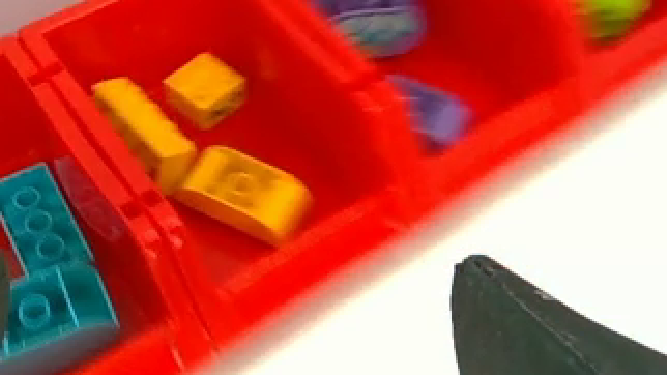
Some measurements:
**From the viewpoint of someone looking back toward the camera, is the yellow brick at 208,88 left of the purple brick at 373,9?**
no

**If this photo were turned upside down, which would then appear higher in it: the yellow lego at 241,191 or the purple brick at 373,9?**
the yellow lego

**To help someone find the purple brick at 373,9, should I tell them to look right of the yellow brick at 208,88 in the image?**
yes

